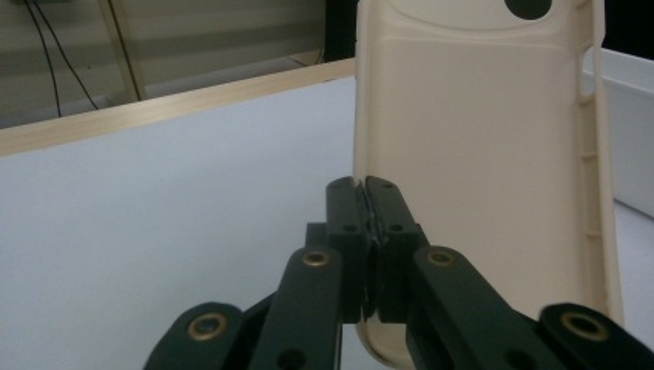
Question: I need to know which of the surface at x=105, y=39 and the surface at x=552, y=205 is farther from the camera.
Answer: the surface at x=105, y=39

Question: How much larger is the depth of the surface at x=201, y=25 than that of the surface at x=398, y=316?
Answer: ~1.291m

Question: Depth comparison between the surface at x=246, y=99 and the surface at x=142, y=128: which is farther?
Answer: the surface at x=246, y=99

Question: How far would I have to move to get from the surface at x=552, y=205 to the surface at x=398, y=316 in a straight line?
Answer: ~0.077m

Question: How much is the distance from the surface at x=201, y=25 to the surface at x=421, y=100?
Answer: ~1.491m

